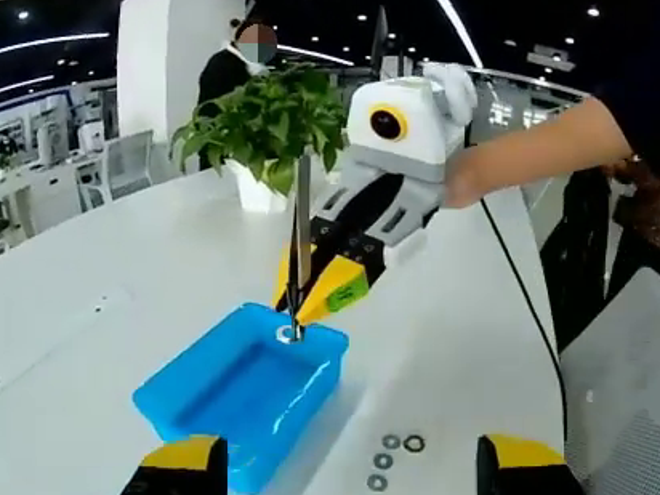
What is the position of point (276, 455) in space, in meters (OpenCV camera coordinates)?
(-0.042, 0.153, 0.216)

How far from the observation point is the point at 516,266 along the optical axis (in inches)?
22.06

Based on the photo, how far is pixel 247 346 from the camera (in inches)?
13.56

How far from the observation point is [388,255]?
0.679ft

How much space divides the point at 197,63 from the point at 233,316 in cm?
333.7

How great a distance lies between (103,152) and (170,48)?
1258 mm

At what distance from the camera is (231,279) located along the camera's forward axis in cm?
49.7

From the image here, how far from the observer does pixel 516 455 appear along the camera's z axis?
2.96 inches

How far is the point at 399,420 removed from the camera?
26.8 cm

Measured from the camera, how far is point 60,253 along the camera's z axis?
1.932 feet

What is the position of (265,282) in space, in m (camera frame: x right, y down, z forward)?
(-0.095, 0.050, 0.488)

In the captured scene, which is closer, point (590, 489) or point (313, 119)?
point (590, 489)

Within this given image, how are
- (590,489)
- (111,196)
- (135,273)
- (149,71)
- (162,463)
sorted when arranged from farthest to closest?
1. (149,71)
2. (111,196)
3. (135,273)
4. (590,489)
5. (162,463)

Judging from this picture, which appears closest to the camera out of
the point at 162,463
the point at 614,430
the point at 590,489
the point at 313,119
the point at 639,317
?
the point at 162,463

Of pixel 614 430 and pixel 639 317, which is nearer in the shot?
pixel 614 430

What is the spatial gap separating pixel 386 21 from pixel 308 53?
4.121m

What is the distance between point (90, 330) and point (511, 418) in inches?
20.20

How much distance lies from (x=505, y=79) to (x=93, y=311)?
6.286 meters

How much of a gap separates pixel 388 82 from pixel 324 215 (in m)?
0.103

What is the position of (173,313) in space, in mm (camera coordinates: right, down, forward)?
(-208, 82, 410)

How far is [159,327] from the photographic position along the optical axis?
38.2 centimetres

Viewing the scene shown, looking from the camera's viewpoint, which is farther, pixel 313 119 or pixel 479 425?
pixel 313 119

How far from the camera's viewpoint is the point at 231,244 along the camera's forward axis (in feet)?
2.013
